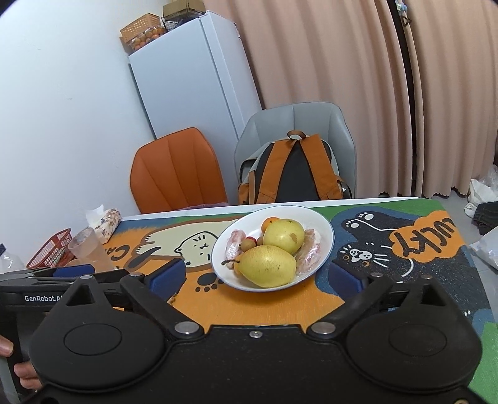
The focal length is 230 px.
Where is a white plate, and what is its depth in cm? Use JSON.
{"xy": [308, 218], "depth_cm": 42.5}
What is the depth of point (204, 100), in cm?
106.6
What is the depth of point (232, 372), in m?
0.042
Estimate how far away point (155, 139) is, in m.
1.262
